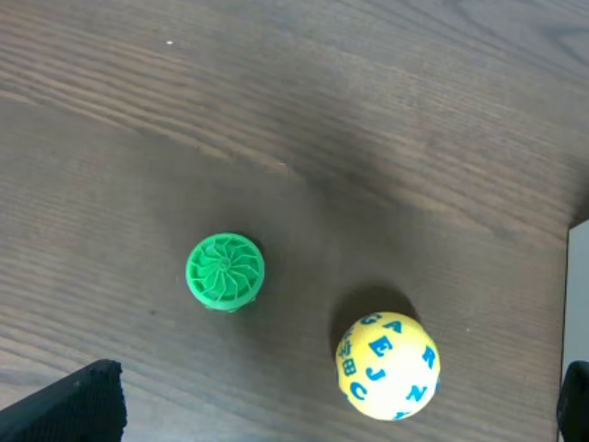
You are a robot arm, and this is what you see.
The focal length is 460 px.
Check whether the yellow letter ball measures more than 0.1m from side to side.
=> no
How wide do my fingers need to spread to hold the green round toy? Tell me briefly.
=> To grasp the green round toy, the gripper must open about 0.05m.
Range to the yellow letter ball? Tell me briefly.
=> The estimated depth of the yellow letter ball from the camera is 0.26m.
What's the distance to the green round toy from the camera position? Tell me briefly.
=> From the lens, the green round toy is about 0.30m away.
